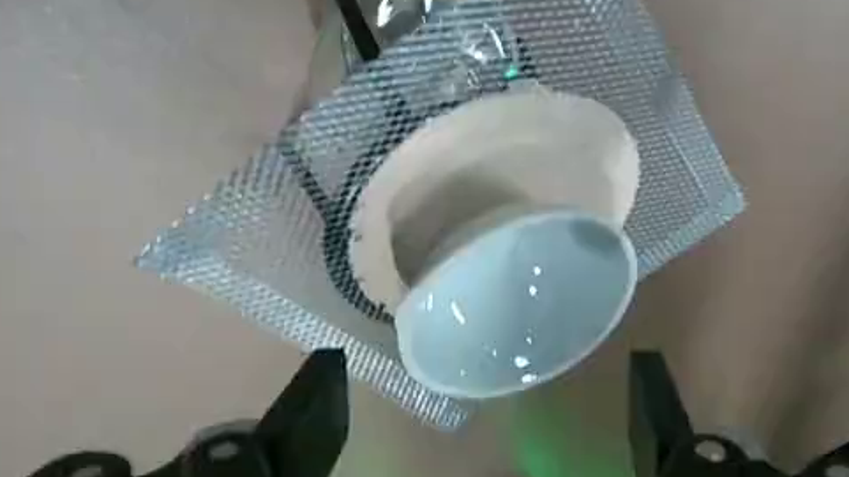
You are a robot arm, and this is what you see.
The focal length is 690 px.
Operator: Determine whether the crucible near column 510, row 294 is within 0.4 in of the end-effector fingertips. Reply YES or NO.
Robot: NO
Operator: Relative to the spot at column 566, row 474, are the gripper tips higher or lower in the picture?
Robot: higher
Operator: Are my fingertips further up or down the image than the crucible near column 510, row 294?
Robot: down
